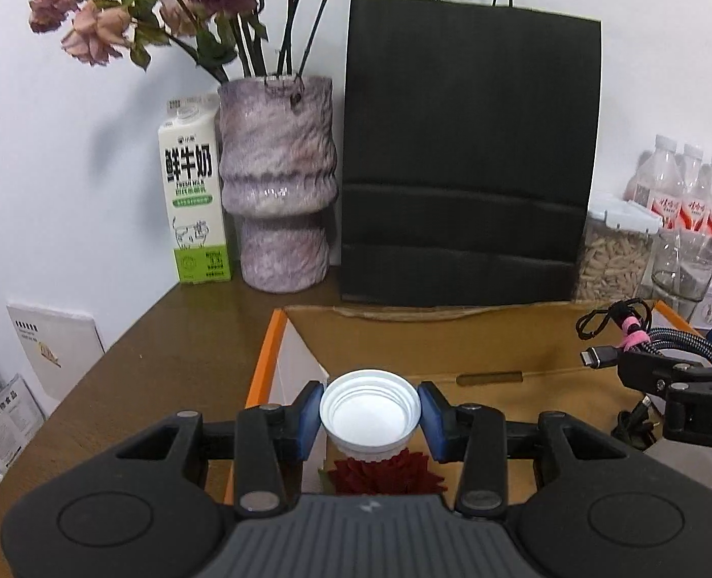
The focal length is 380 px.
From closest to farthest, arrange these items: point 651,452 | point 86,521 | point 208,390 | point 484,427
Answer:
point 86,521 → point 484,427 → point 651,452 → point 208,390

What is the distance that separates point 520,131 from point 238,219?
13.32 inches

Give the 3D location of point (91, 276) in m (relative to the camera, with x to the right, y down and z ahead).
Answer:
(-0.527, -0.029, 0.621)

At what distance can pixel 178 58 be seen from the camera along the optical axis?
424mm

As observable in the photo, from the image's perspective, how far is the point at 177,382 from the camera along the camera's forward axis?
293 mm

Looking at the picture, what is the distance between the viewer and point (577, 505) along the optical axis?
0.163 ft

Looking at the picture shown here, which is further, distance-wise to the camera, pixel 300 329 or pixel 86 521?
pixel 300 329

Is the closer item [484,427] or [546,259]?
[484,427]

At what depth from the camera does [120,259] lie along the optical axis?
0.590 metres

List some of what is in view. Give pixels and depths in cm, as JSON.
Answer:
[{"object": "matte black paper bag", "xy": [469, 161], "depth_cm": 34.1}, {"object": "mottled purple ceramic vase", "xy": [279, 181], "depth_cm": 36.4}, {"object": "white-green milk carton", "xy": [195, 196], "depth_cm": 41.1}, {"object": "cardboard box", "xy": [477, 344], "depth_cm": 27.7}, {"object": "small white plastic bottle", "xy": [370, 422], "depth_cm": 12.5}]

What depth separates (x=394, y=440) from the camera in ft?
0.397

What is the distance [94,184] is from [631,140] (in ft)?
2.754

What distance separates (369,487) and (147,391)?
21.1 cm

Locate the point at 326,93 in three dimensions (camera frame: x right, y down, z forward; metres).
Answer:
(-0.032, -0.203, 0.354)

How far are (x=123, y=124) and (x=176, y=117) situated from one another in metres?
0.195

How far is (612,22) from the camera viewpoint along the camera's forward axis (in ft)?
1.023

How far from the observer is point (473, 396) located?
275 mm

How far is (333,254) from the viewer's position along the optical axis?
47.5 centimetres
